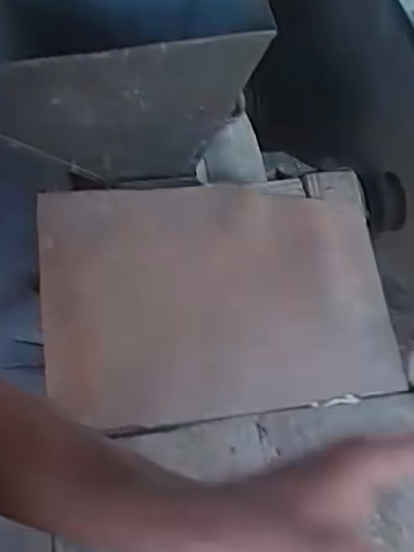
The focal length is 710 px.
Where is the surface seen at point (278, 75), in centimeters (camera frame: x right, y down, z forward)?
(16.7, -47.1, 162.7)

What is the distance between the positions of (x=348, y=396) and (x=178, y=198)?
235 millimetres

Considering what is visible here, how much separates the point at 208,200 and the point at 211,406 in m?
0.186

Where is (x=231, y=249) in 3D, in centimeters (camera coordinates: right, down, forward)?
(2.3, -2.5, 65.3)

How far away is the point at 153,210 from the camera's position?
2.143 feet

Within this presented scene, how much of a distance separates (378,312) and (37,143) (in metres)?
0.332

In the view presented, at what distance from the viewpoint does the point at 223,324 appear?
65.2 cm

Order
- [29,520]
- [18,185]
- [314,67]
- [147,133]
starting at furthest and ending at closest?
[18,185]
[314,67]
[147,133]
[29,520]

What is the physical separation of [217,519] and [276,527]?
3.4 cm

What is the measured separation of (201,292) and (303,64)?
108.9 cm

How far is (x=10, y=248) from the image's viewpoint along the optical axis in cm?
178.7

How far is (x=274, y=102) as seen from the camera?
1.673 m

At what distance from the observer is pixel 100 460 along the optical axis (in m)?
0.419

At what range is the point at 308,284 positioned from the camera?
25.48 inches

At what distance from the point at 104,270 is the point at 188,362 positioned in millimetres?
112

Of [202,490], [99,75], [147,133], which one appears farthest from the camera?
[147,133]

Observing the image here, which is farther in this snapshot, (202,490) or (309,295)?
(309,295)

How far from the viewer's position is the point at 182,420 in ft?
2.010

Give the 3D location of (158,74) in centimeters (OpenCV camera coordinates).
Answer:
(-3.7, -15.2, 52.7)

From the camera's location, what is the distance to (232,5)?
26.74 inches

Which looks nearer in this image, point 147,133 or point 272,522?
point 272,522

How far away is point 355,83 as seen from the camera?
158.8 centimetres
